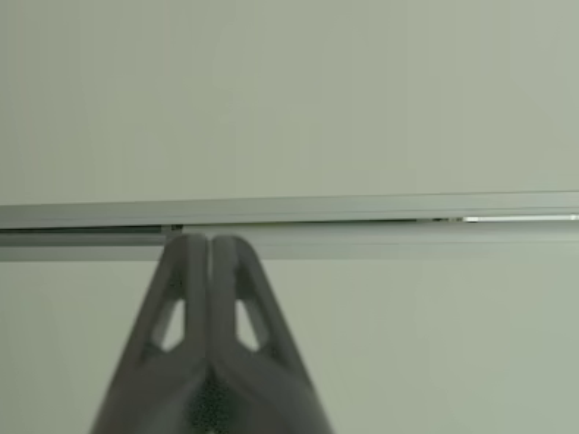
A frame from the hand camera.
Give me the range from the camera to pixel [414, 398]. [millimeters] Leave out the unit.

872

Please report the distance between the lens and pixel [502, 37]. [millimeters] Leave out the unit.

688

What's the distance to pixel [318, 329] from the camera position (millimeters)? Leave out the unit.

822

Please report the distance between the lens and pixel [57, 332]. [millimeters] Leave out the unit.

799

Relative to the camera, is pixel [447, 219] farther off than pixel [208, 49]? Write 1 for yes and 0 for no.

1

I'd like the distance from the camera to pixel [472, 144]. [millimeters] Leave out the unit.

736

Let me check the distance from pixel [318, 329] to pixel [447, 219]. [millimeters] Leave out the unit.

188

Distance from pixel [502, 37] to pixel [472, 144] (millimeters)? Leave out the unit.

108

